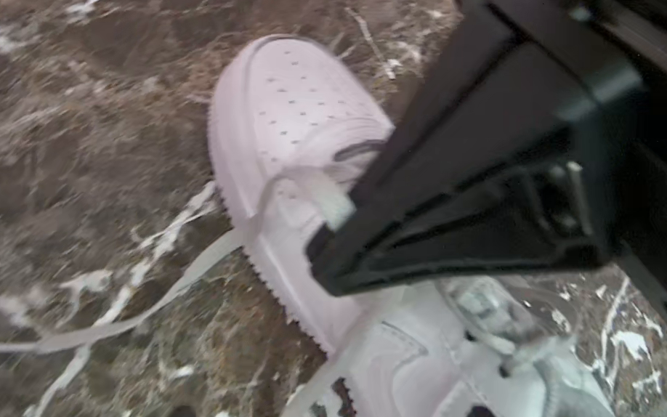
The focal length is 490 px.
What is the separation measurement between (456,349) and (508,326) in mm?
18

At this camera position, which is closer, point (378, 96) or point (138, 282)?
point (138, 282)

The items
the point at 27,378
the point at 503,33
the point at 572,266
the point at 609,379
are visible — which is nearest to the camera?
the point at 503,33

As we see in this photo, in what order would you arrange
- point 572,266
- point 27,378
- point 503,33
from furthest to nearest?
point 27,378, point 572,266, point 503,33

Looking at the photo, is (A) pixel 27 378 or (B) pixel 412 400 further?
(A) pixel 27 378

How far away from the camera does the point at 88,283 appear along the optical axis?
22.1cm

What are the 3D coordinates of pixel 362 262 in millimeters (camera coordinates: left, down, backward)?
(-8, 13, -137)

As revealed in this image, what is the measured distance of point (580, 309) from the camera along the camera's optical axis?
0.308 m

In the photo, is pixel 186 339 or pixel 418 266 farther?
pixel 186 339

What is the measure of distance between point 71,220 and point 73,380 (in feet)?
0.212

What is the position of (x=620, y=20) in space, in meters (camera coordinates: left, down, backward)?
(-0.063, -0.039, -0.104)

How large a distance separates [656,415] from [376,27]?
28.0 centimetres

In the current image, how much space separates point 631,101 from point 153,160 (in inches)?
8.36

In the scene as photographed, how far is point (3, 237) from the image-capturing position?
214 millimetres

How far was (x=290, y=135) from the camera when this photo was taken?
0.208m

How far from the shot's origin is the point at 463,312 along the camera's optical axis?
16.1 cm

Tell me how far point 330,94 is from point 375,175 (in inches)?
4.04

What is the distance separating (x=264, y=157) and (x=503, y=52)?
12.1cm

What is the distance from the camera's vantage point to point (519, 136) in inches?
3.99

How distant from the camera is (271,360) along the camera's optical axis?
0.239m

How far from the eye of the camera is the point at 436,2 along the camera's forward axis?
346 mm

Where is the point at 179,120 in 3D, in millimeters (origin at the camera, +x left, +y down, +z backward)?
(82, -44, -256)

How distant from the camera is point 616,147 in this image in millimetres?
104
